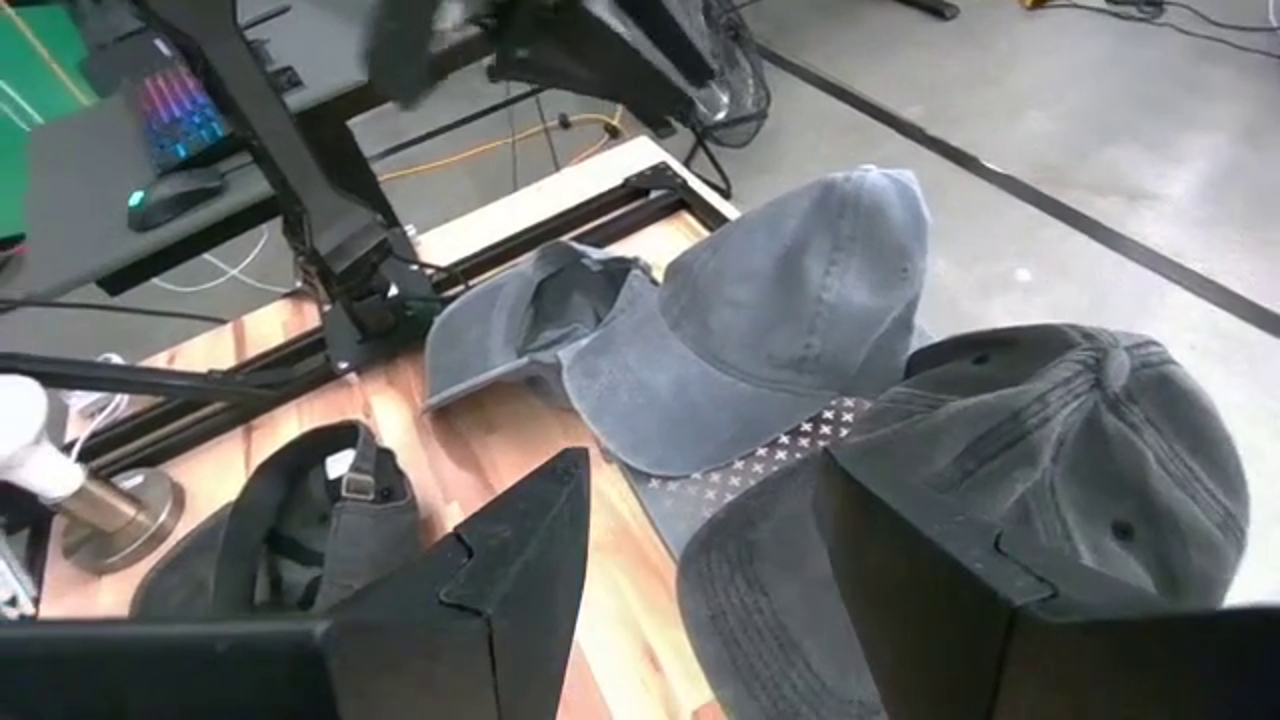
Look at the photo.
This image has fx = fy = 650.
To reach the hat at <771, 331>, the dark grey cap at <535, 309> would have to move horizontally in the image, toward the right.
the depth move for the dark grey cap at <535, 309> to reach the hat, relative to the camera, is closer
